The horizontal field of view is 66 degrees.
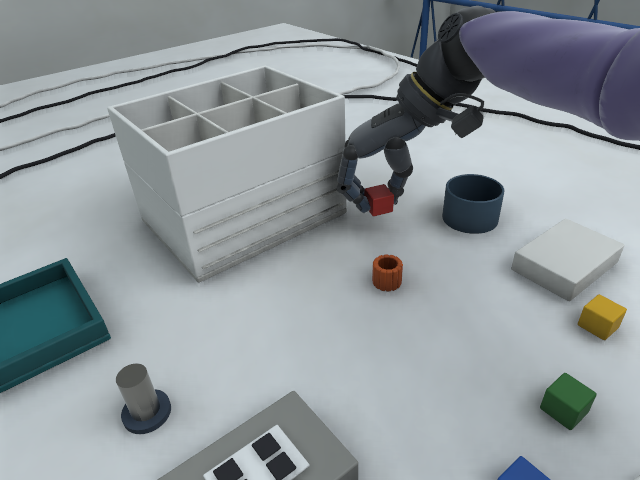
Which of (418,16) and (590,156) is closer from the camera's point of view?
(590,156)

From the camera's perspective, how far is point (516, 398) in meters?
0.414

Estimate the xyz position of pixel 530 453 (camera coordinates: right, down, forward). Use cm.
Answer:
(16.1, 16.3, 37.5)

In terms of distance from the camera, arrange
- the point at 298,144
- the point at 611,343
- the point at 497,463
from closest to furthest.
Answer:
1. the point at 497,463
2. the point at 611,343
3. the point at 298,144

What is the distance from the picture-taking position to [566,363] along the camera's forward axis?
1.447 ft

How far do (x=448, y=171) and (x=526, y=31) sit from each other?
0.342m

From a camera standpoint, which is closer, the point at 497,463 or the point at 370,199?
the point at 497,463

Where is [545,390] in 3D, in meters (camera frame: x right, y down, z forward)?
(0.193, 0.129, 0.419)

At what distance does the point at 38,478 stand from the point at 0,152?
689mm

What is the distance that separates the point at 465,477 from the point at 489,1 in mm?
2271

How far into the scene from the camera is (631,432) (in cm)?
38.5

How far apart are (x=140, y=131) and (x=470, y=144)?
0.528m

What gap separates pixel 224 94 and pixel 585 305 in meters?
0.485

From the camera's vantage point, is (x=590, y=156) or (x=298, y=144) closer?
(x=298, y=144)

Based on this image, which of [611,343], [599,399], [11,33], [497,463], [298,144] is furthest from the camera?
[11,33]

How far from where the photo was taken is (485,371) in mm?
438

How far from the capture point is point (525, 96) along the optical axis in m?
0.419

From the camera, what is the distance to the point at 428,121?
0.527 m

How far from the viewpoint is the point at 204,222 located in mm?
521

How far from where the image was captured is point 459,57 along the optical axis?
0.481 meters

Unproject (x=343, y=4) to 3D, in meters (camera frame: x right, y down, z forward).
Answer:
(0.094, -0.938, 1.954)

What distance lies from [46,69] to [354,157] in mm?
1270

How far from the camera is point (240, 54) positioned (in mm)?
1299
